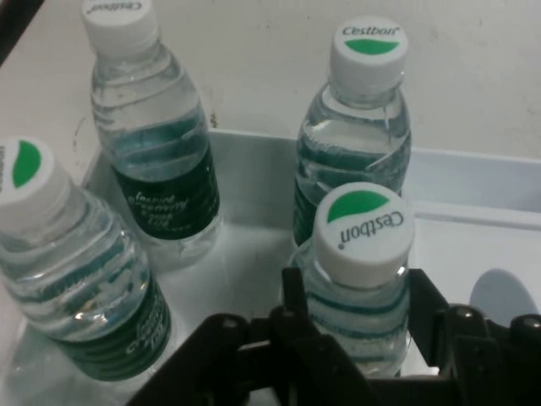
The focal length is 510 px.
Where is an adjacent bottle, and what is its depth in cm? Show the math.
Location: (353, 135)
Edges: (300, 129), (410, 135)
Size in pixels = √((410 - 300)² + (135 - 129)²) = 110 px
Real size ≈ 5.4 cm
Distance = focal length · real size / size in pixels = 510 · 5.4 / 110 = 25.0 cm
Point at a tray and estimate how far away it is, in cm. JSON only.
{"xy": [239, 274], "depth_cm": 36.1}
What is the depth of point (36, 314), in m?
0.22
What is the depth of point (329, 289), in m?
0.17
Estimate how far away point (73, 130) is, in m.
0.45
